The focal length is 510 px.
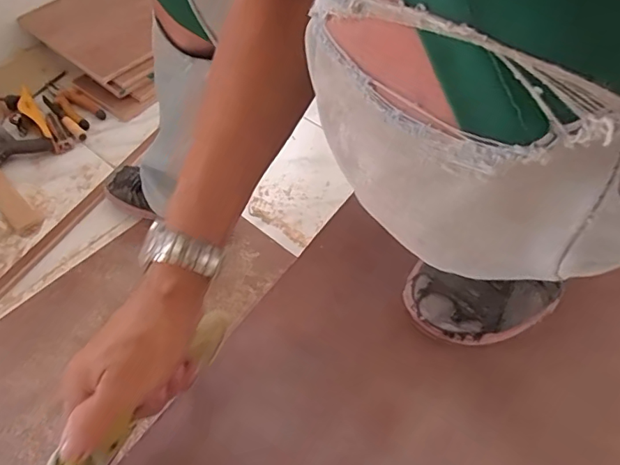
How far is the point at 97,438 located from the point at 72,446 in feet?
0.059

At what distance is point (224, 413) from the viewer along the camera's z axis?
16.66 inches

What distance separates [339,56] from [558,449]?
1.265 feet

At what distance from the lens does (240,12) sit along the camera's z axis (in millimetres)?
347

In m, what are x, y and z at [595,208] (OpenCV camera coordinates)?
(0.090, -0.008, 0.178)

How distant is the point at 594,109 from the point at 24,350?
2.740ft

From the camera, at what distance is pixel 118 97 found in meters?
1.142

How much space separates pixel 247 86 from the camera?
35.7 cm

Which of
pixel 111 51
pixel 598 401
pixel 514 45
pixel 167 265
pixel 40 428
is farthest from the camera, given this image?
pixel 111 51

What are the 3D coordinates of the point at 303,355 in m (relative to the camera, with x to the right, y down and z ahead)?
(-0.009, 0.110, 0.463)

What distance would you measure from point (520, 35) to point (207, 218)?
9.65 inches

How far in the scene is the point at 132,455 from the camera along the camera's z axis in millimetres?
398

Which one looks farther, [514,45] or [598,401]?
[598,401]

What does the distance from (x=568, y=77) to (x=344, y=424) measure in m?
0.342

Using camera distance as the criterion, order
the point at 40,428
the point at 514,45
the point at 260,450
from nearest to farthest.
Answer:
the point at 514,45
the point at 260,450
the point at 40,428

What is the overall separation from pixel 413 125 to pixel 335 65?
0.041 metres

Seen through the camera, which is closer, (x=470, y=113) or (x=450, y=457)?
(x=470, y=113)

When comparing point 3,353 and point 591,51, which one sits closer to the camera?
point 591,51

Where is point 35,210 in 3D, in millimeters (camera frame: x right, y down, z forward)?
(-558, -46, 960)

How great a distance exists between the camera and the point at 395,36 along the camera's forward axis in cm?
16.7

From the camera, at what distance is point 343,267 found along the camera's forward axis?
20.81 inches

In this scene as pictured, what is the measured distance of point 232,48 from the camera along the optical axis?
352 millimetres

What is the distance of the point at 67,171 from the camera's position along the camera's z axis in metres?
1.041
